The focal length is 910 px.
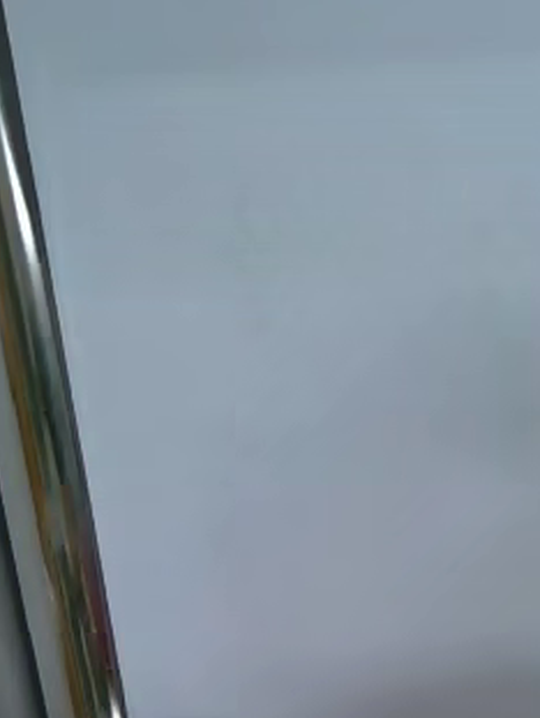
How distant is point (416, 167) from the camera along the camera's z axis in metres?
0.15

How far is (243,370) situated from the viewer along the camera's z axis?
0.15 metres

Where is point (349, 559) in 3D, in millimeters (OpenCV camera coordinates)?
(14, 36, 159)

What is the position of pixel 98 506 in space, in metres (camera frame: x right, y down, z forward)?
(-0.029, 0.025, 0.155)

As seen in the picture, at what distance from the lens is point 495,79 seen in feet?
0.50

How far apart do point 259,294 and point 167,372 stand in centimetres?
2.0

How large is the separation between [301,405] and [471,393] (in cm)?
3.0

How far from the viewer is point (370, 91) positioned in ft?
0.50

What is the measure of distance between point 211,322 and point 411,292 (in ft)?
0.11

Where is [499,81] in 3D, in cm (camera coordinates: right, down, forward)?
(3.8, -4.5, 15.3)

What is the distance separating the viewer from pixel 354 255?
154 millimetres

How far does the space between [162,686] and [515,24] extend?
12.8 cm

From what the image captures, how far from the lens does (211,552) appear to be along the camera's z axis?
0.516 ft

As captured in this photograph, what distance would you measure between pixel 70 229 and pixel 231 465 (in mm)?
46

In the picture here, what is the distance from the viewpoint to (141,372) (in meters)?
0.15

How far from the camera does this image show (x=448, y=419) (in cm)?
15.8

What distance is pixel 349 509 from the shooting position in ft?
0.52

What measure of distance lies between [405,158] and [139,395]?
5.9 cm
